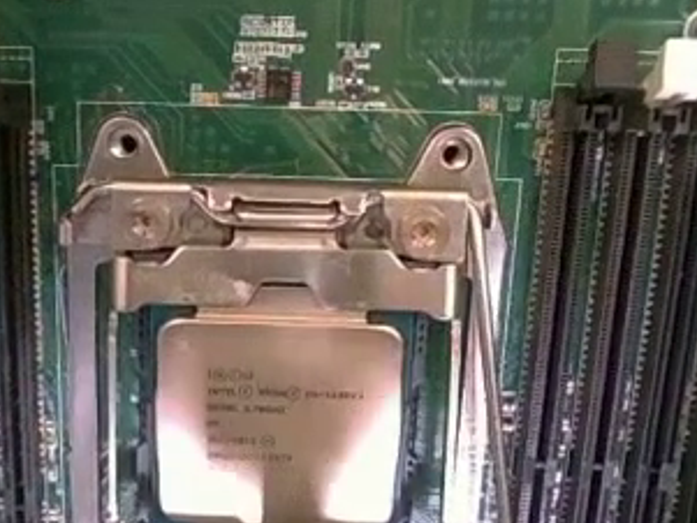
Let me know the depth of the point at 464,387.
0.164 metres.
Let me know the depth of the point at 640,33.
0.158 metres.
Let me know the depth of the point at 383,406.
0.159 metres.
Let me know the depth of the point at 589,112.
0.145 metres.
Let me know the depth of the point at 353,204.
0.154 metres.
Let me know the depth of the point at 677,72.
0.141 metres.
